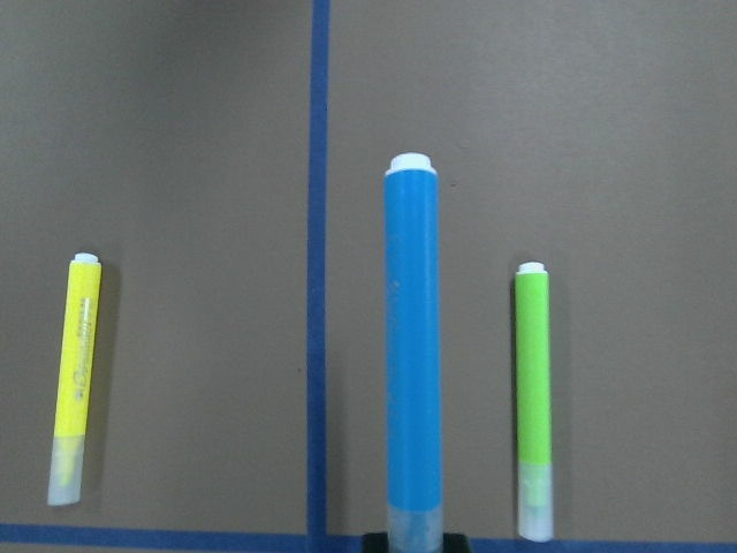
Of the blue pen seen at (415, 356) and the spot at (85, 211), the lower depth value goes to the blue pen seen at (415, 356).
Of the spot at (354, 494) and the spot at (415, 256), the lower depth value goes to the spot at (415, 256).
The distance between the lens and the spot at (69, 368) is 28.1 cm.
